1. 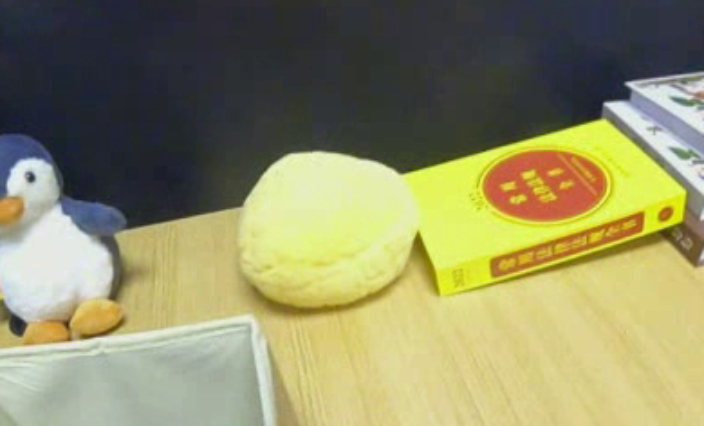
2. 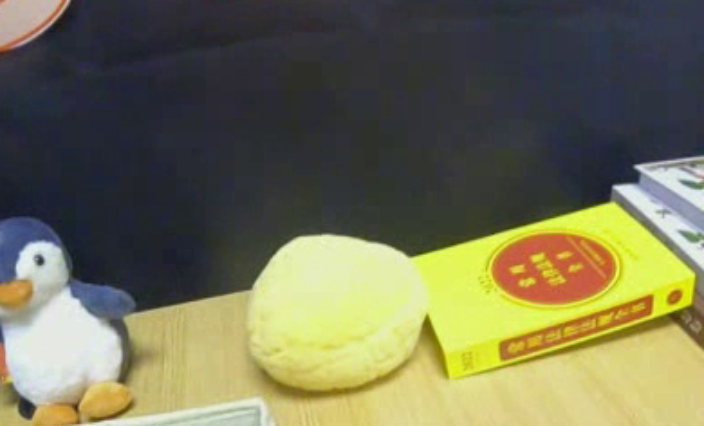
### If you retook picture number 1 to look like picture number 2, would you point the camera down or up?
up

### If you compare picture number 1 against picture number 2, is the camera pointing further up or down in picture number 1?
down

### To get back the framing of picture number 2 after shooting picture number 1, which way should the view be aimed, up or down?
up

